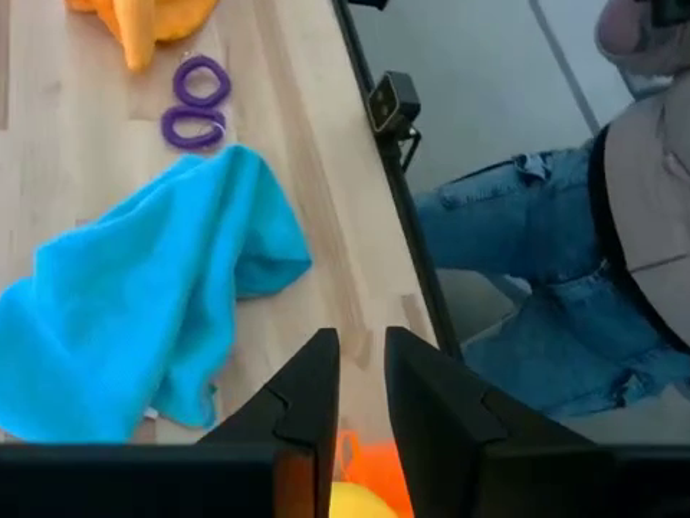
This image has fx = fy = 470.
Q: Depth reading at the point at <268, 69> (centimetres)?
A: 46.3 centimeters
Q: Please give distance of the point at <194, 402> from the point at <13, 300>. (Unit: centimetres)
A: 13.4 centimeters
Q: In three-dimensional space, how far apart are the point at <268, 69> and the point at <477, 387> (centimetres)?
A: 45.2 centimeters
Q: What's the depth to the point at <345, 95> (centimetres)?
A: 48.7 centimeters
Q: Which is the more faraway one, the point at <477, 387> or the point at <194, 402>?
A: the point at <194, 402>
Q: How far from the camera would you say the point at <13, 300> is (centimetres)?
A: 28.7 centimeters
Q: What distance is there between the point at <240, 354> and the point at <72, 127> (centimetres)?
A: 22.8 centimeters
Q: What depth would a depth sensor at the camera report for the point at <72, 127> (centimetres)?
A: 36.3 centimeters
